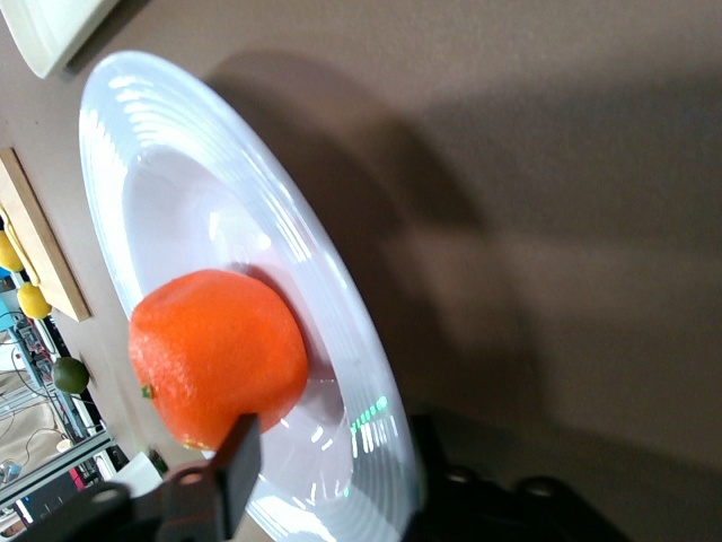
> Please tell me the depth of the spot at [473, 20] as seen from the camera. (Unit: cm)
9.0 cm
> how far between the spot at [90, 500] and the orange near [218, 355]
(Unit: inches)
2.1 in
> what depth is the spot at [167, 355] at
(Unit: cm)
14.2 cm
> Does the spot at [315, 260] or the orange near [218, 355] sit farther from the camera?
the orange near [218, 355]
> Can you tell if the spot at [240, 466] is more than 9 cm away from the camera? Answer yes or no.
yes
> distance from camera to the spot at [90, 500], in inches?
4.0 in
